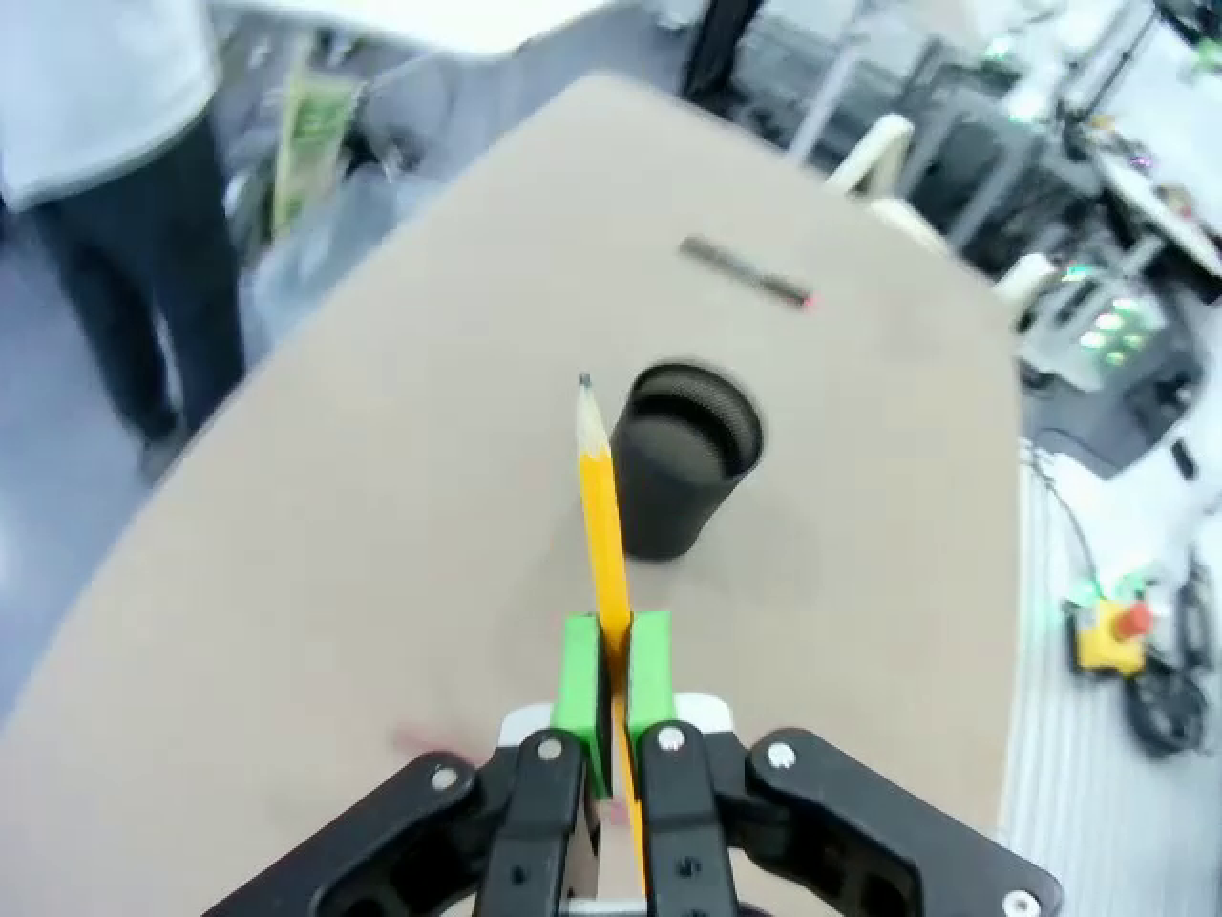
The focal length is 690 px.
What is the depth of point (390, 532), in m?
0.402
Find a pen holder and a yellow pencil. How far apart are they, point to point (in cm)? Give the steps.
Pen holder: at (690, 430), depth ≈ 42.5 cm
Yellow pencil: at (600, 505), depth ≈ 13.5 cm
Offset in the image plane ≈ 5.9 cm
Depth offset = 42.5 − 13.5 = 29.0 cm
Distance = √(offset in the image plane² + depth offset²) = √(5.9² + 29.0²) = 29.6 cm
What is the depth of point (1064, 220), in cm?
219.7
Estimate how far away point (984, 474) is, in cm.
57.4
